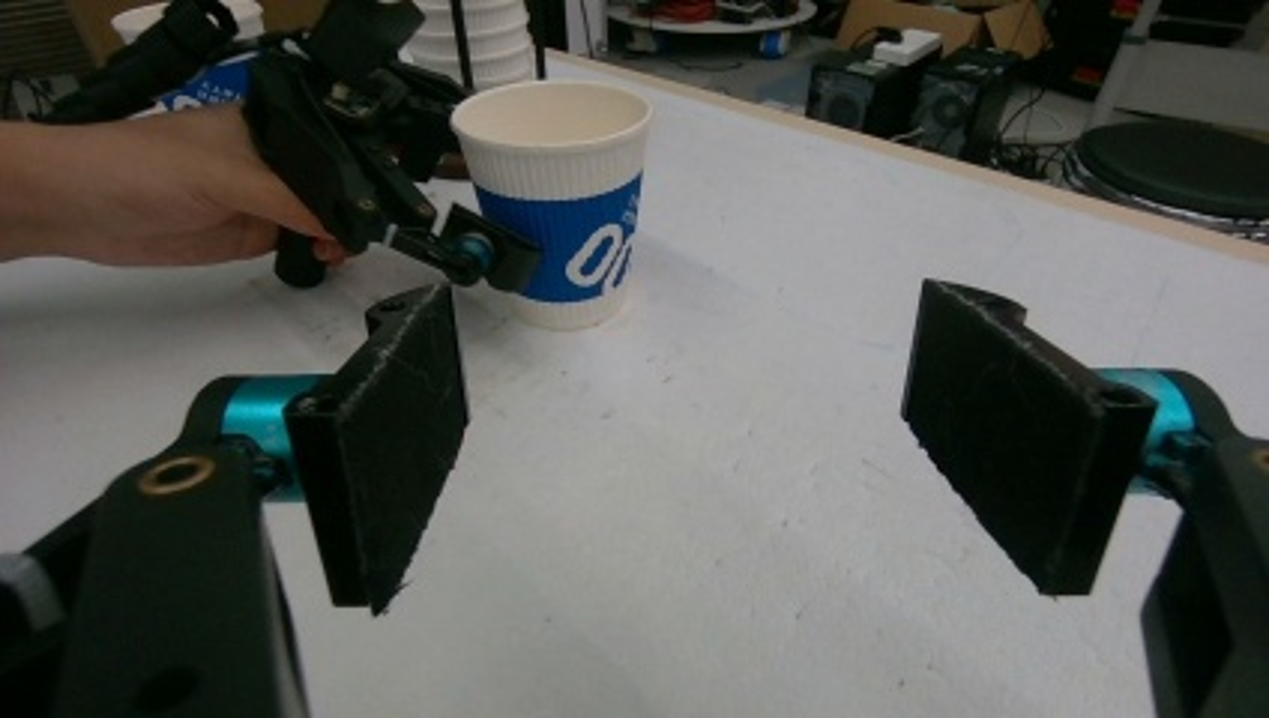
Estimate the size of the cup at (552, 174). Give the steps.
Physical size ≈ 10.9 cm
Edges: (552, 82), (552, 327)
Size in pixels = 327 − 82 = 245 px
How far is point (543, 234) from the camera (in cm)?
26.1
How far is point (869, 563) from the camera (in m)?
0.207
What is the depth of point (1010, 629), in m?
0.190
